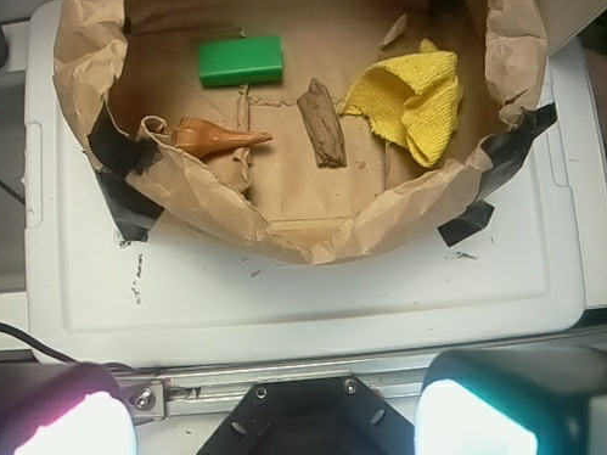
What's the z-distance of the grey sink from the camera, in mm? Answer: Not in the image.
Any shell in view? Answer: Yes.
Camera-to-spot at (176, 192) range, in mm? Answer: 174
